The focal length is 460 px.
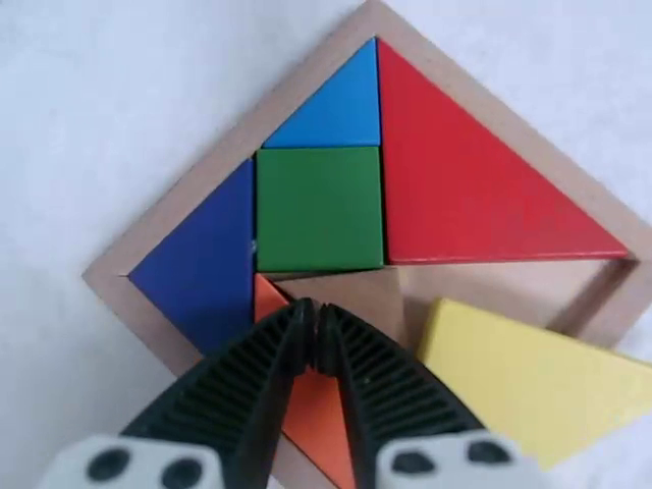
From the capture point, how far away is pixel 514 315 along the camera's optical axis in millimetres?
133

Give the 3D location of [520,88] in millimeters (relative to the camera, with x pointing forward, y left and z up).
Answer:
(144, -57, 49)

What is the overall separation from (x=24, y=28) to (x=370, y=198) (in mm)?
122

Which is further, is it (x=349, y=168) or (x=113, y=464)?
(x=349, y=168)

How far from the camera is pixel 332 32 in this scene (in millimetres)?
145

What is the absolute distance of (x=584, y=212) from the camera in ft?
0.433

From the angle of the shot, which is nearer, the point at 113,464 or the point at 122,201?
the point at 113,464

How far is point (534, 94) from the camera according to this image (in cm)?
14.4

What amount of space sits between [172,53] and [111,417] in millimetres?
110

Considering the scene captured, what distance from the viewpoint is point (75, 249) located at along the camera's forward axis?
135 millimetres

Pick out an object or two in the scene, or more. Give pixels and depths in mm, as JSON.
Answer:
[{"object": "square wooden tray", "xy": [164, 222], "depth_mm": 133}, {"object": "yellow triangle", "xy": [519, 387], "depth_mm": 119}, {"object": "orange wooden triangle", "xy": [318, 433], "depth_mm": 125}, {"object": "green square", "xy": [318, 210], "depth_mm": 131}]

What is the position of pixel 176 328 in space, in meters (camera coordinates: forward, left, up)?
(0.130, 0.045, -0.024)

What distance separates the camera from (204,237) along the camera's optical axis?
132 millimetres

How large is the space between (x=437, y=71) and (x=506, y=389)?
0.303 ft

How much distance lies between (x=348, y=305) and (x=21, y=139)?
0.363 ft

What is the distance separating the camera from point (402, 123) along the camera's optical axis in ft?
0.441

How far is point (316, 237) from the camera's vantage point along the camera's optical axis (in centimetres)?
13.0

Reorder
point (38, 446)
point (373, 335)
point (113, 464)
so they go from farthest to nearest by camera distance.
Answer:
point (38, 446) → point (373, 335) → point (113, 464)
